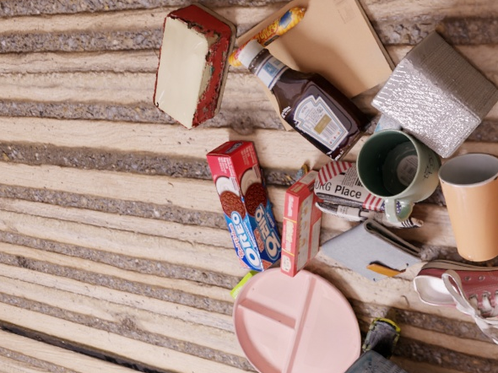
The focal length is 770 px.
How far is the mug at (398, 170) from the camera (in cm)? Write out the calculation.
Edge pixels: (368, 138), (425, 200)
True size: about 10.5 cm
Apparent size = sqrt((425 - 368)^2 + (200 - 138)^2) = 84 px
Distance from the camera = focal length * true size / apparent size = 770 * 10.5 / 84 = 96.2 cm
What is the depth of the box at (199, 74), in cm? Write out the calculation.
Edge pixels: (206, 7), (181, 124)
True size: about 17.5 cm
Apparent size = sqrt((206 - 181)^2 + (124 - 7)^2) = 120 px
Distance from the camera = focal length * true size / apparent size = 770 * 17.5 / 120 = 112.3 cm
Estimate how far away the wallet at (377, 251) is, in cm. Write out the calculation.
Edge pixels: (319, 251), (421, 260)
True size: about 14.6 cm
Apparent size = sqrt((421 - 319)^2 + (260 - 251)^2) = 102 px
Distance from the camera = focal length * true size / apparent size = 770 * 14.6 / 102 = 110.2 cm
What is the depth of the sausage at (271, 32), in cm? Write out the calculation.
Edge pixels: (230, 64), (305, 7)
True size: about 12.7 cm
Apparent size = sqrt((305 - 230)^2 + (64 - 7)^2) = 94 px
Distance from the camera = focal length * true size / apparent size = 770 * 12.7 / 94 = 104.0 cm
